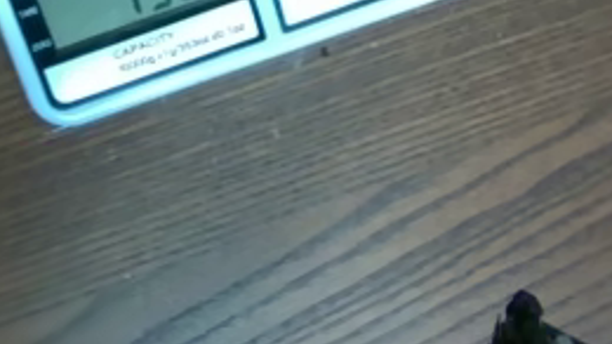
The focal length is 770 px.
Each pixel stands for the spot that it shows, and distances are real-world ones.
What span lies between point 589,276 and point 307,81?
0.408 ft

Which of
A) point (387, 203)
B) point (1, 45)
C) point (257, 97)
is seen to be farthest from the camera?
point (387, 203)

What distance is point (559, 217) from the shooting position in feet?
0.956

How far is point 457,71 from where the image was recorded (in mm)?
268

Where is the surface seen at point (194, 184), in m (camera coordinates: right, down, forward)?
(-0.037, 0.004, 0.256)

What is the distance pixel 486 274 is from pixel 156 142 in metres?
0.125

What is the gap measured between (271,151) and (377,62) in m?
0.045

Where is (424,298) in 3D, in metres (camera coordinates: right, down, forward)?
(0.039, 0.043, 0.287)

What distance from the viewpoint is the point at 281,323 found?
0.277 metres

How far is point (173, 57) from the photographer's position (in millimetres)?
227

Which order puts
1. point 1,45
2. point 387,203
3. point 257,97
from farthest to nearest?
point 387,203 > point 257,97 > point 1,45

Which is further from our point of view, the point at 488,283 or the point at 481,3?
the point at 488,283

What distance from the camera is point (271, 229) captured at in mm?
266

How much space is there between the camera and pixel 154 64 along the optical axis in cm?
22.6

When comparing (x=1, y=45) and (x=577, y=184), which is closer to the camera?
(x=1, y=45)

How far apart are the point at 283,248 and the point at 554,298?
0.099 meters

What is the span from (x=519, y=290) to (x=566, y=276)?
0.017m

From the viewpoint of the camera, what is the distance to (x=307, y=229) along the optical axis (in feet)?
0.885

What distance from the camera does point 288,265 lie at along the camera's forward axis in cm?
27.1

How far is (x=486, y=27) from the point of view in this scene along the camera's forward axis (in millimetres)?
266

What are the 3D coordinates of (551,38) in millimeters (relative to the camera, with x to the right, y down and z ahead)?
(80, -45, 273)

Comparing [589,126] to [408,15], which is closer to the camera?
[408,15]

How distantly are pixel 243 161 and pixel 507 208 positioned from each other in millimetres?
93
